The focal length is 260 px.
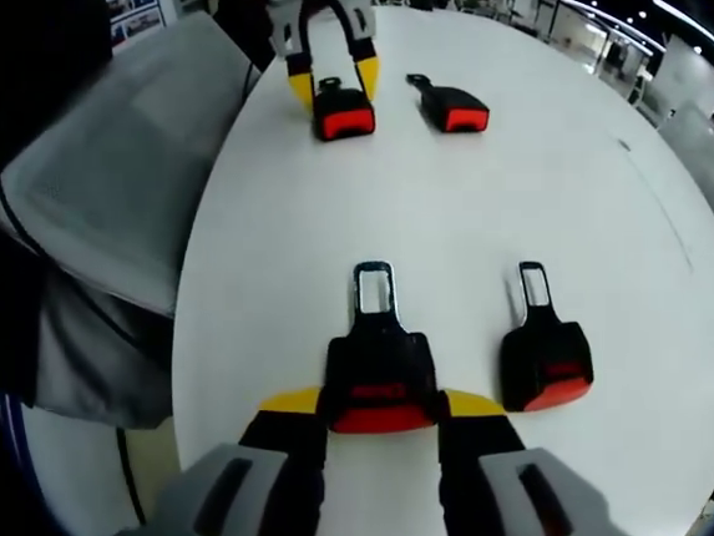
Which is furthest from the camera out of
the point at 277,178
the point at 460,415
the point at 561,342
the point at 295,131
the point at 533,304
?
the point at 295,131

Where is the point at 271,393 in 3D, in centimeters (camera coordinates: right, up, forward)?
(-4.7, -6.7, 12.5)

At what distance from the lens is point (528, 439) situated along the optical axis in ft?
0.326

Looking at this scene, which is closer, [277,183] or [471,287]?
[471,287]

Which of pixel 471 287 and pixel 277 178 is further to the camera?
pixel 277 178

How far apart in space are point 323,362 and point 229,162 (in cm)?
20.5

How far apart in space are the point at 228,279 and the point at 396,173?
144 millimetres

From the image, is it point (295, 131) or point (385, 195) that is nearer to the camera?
point (385, 195)

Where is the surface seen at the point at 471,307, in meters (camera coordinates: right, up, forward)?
(0.066, -0.022, 0.140)

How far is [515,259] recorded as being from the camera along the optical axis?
0.152 meters

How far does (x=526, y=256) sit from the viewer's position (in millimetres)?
153

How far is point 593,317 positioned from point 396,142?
213 millimetres

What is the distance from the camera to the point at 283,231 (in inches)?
6.86

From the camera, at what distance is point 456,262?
154mm

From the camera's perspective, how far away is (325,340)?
13.8 cm

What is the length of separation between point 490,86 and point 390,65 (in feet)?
0.513

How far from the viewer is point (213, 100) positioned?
259 mm

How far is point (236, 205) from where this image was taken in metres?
0.191

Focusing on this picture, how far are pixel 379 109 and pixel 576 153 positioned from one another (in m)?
0.240

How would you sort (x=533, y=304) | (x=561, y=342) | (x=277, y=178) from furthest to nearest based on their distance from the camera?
1. (x=277, y=178)
2. (x=533, y=304)
3. (x=561, y=342)

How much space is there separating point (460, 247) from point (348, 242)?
72mm

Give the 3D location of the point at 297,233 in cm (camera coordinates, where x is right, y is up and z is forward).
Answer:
(-4.0, 2.3, 17.2)

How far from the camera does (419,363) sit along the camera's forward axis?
0.112m
